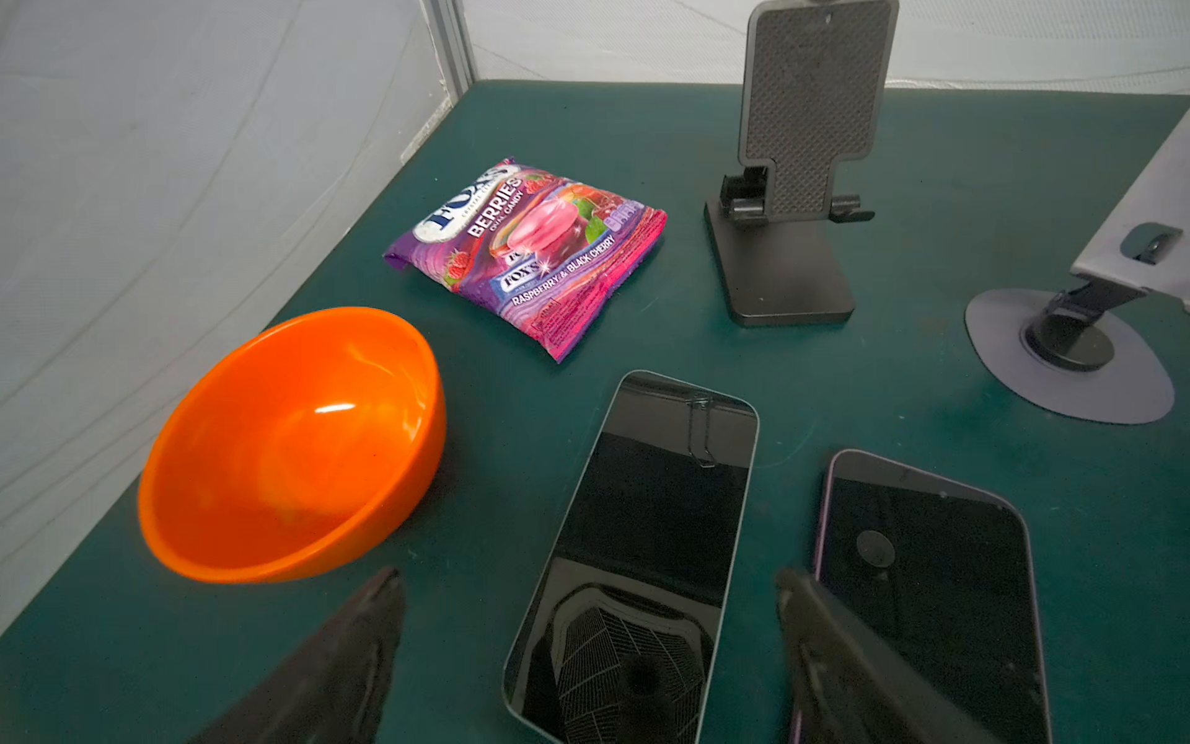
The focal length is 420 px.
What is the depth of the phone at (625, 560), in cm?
17.0
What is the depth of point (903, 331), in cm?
23.9
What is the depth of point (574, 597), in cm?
16.9
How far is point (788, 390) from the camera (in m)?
0.224
